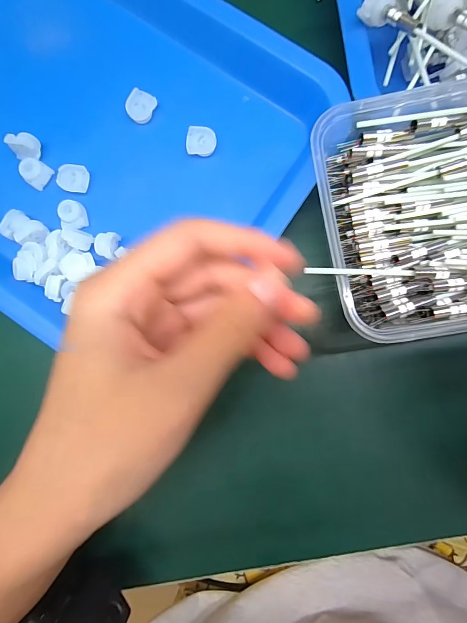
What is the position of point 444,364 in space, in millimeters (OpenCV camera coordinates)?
(133, 34, 219)

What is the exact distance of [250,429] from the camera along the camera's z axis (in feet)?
0.742

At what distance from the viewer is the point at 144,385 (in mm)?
112

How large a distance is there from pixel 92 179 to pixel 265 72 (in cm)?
12.8

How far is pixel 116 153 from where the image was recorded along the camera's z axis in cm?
23.2

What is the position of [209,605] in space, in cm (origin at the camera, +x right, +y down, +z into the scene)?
(-2.3, 27.9, 32.9)

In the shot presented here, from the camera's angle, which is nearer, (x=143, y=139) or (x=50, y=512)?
(x=50, y=512)

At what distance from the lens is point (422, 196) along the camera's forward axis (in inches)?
6.97

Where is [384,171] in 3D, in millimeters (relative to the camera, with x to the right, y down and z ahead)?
(77, -71, 176)

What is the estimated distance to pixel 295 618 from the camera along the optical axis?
0.318 metres

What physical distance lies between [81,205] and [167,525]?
0.692 ft

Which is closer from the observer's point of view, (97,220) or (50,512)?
(50,512)

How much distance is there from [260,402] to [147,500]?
9.4 centimetres

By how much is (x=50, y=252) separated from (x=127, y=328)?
0.423ft

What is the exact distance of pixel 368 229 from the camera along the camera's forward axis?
18.4cm

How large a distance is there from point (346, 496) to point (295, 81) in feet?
0.829

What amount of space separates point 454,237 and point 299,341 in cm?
10.4

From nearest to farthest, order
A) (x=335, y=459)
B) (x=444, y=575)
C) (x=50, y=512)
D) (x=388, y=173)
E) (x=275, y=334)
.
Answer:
(x=50, y=512) → (x=275, y=334) → (x=388, y=173) → (x=335, y=459) → (x=444, y=575)

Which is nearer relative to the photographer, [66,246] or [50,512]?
[50,512]

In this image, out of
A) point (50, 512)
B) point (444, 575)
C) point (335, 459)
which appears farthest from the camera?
point (444, 575)

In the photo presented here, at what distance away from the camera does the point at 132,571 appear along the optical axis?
0.647 feet

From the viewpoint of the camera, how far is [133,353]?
11.6 cm

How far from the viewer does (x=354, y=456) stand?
0.211 metres
